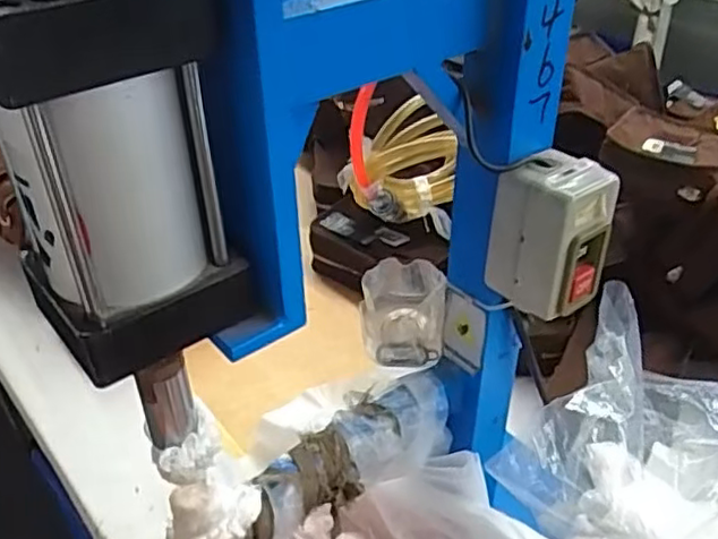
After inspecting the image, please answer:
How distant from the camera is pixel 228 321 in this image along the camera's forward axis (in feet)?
1.011

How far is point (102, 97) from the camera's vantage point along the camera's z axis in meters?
0.232

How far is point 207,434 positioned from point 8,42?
224 mm

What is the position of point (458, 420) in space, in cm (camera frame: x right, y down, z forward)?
(7.6, 11.5, 54.4)

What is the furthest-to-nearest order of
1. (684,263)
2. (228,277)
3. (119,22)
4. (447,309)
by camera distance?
1. (684,263)
2. (447,309)
3. (228,277)
4. (119,22)

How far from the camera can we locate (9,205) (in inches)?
36.01

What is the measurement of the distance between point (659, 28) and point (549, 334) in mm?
1986

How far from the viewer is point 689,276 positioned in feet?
2.378

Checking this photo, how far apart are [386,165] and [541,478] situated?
0.886ft

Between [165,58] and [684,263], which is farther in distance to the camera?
[684,263]

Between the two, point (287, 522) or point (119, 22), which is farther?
point (287, 522)

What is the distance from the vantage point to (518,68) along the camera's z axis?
14.16 inches

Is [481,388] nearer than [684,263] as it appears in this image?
Yes

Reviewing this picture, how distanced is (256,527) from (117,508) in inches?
12.41

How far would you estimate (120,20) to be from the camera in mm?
220

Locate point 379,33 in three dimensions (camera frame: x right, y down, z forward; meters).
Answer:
(0.009, -0.106, 0.321)

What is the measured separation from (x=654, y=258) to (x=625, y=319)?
175 millimetres

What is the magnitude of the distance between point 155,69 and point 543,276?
241 mm

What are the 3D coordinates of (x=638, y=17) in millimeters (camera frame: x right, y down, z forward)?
(911, -822, 2324)

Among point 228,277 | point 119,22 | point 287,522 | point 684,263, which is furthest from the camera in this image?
point 684,263

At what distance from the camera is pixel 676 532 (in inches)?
21.78

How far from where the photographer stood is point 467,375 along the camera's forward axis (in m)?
0.510

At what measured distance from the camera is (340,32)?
0.304 metres
